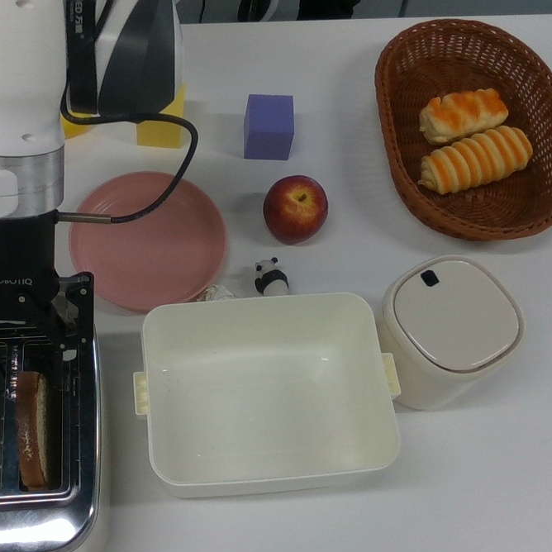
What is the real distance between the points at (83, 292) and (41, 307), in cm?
3.7
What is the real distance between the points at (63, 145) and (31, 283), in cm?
11.8
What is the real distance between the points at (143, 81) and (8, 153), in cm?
12.5
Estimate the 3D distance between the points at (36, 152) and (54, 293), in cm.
13.0
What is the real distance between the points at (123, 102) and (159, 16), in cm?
7.0
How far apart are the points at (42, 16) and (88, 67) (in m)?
0.09
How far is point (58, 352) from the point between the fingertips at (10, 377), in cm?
5.6
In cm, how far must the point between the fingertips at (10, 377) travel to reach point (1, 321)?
6.4
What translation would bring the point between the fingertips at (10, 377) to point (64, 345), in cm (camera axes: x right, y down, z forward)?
5.3, -3.0, -2.6
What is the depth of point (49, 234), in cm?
57.6
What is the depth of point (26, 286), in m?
0.60
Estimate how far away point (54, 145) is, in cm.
54.1
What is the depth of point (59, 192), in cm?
55.8
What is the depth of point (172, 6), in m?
0.58
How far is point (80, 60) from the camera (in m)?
0.56
